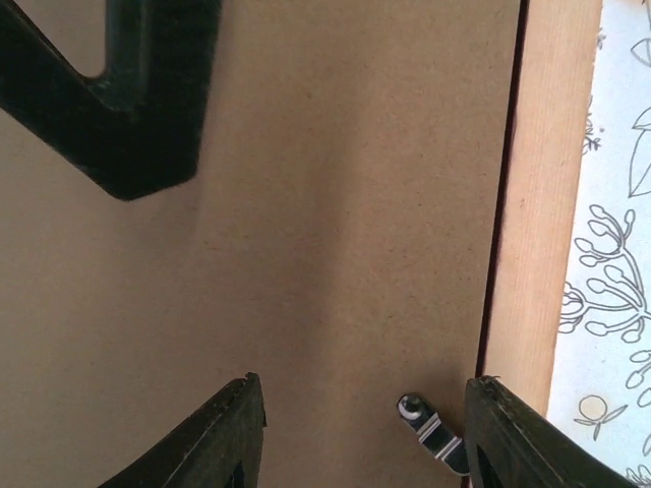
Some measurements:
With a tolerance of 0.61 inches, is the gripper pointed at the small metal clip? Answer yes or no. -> No
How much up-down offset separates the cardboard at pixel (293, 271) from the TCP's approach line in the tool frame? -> 0.5 inches up
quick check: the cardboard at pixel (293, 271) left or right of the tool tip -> Left
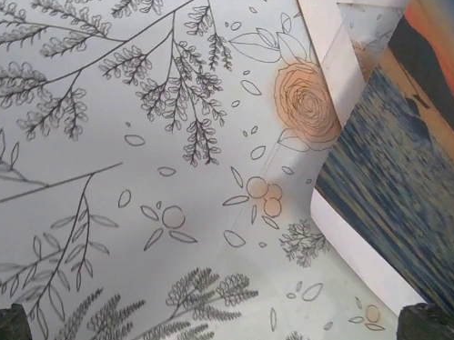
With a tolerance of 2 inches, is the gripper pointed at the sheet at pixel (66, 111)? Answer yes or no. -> No
